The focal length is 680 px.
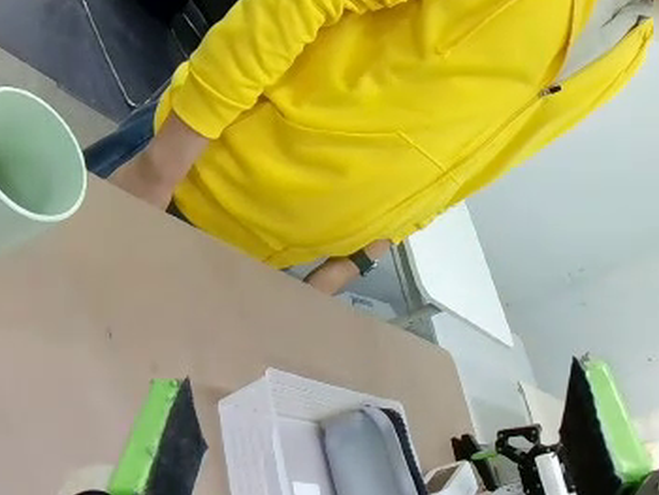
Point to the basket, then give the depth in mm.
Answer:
(273, 469), 609 mm

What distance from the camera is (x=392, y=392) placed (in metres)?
1.028

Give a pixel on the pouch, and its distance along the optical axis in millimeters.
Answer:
(377, 492), 748 millimeters

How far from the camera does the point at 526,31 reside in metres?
0.696

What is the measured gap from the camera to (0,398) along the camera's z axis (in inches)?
18.08

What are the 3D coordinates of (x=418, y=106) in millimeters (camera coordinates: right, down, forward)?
(101, -159, 750)

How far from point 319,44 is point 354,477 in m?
0.502

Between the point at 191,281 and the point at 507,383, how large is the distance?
152.1cm

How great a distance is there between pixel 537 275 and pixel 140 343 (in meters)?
3.543

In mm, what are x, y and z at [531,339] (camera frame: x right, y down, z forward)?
(1190, 555, 3870)

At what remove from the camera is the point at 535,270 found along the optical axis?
384.2 centimetres

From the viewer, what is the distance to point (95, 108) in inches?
85.97

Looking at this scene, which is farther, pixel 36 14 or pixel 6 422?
pixel 36 14

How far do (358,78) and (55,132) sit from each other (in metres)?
0.414

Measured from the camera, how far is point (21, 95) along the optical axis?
1.242ft

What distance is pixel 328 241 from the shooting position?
3.006 feet

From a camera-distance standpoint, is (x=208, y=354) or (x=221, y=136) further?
(x=221, y=136)

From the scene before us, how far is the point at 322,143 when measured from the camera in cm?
78.4

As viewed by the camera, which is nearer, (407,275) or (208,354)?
(208,354)
